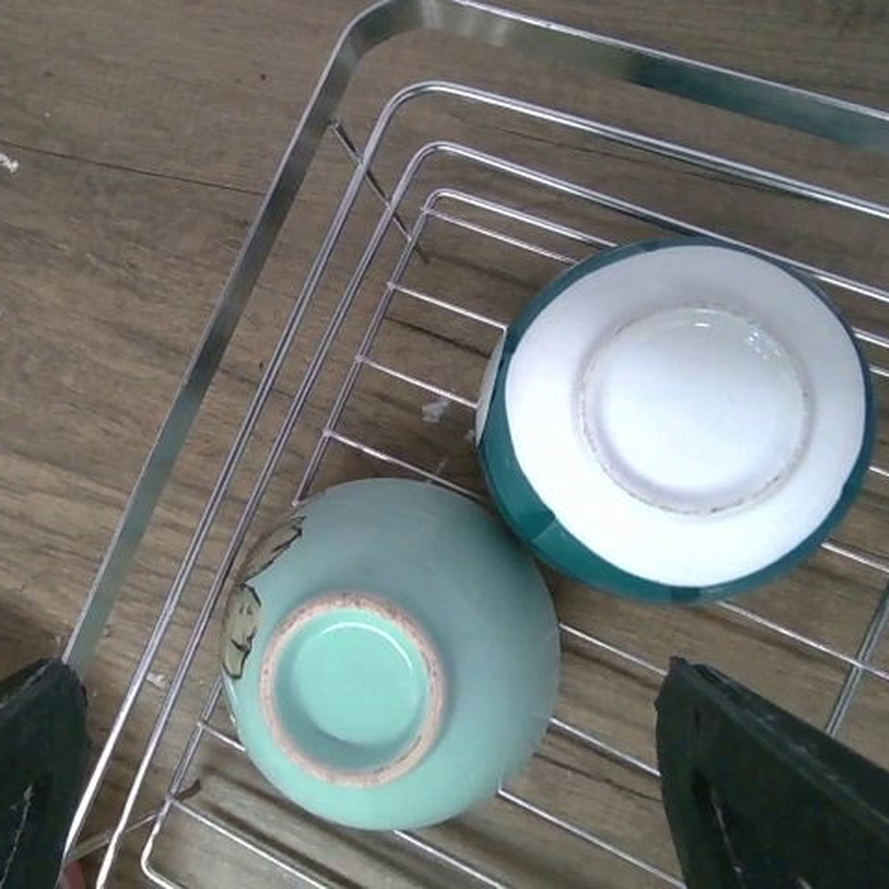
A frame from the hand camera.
Q1. I'm about to grab the bowl @ (393, 639). How wide is it?
A1. Approx. 10.7 centimeters

Q2. Please tell me the depth of the rack as seen from the camera.
A2. Approx. 29.5 centimeters

Q3. depth of the bowl @ (393, 639)
A3. Approx. 19.6 centimeters

